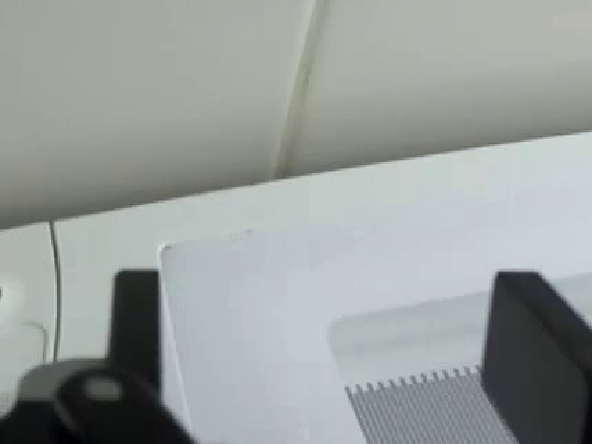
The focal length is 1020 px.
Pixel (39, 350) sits 27cm from the camera.
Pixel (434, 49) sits 33cm from the camera.
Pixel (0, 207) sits 32cm from the camera.
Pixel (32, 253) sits 29cm from the camera.
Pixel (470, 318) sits 29cm from the camera.
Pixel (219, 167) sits 34cm from the camera.
